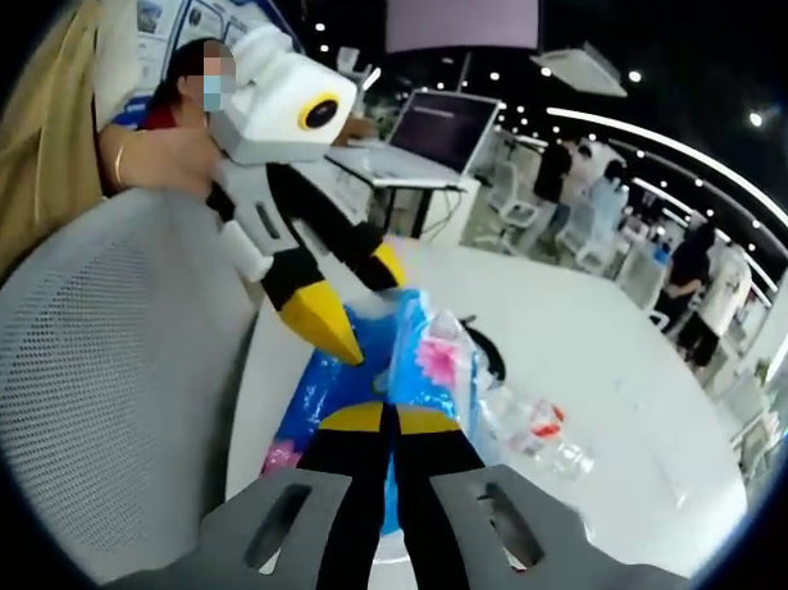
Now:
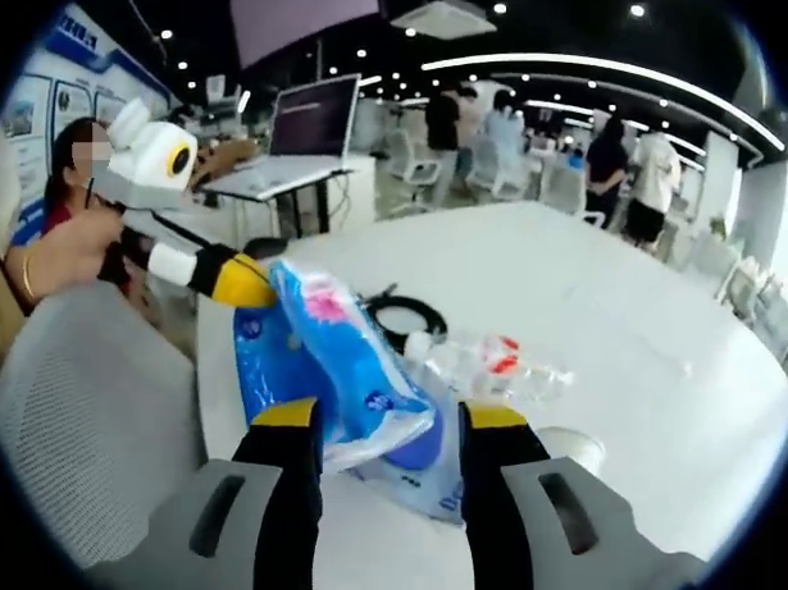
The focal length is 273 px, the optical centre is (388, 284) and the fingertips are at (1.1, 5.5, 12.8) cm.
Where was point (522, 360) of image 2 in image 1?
[562, 433]
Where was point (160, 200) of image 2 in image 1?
[284, 153]
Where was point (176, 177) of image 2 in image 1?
[312, 131]
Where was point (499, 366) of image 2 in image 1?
[541, 431]
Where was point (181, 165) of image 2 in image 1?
[321, 119]
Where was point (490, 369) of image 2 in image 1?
[533, 430]
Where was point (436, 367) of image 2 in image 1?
[486, 409]
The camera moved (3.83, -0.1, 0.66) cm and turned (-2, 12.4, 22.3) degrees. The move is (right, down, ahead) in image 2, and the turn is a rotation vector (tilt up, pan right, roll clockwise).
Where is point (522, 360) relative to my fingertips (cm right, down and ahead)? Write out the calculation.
In image 1: (562, 433)
Lens distortion: too large to triangulate
Depth ≈ 22.5 cm
Right of the camera ≈ 12.4 cm
Down from the camera ≈ 7.1 cm
From the fingertips = (right, down, depth) - fingertips = (12.4, 7.1, 22.5) - (1.1, 5.5, 12.8) = (11.3, 1.6, 9.7) cm
Between the fingers? no
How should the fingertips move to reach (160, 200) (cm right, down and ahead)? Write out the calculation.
In image 1: (284, 153)
Lens distortion: too large to triangulate
Depth ≈ 14.3 cm
Right of the camera ≈ -17.0 cm
Down from the camera ≈ -6.3 cm
From the fingertips = (right, down, depth) - fingertips = (-17.0, -6.3, 14.3) - (1.1, 5.5, 12.8) = (-18.1, -11.8, 1.5) cm
Between the fingers? no
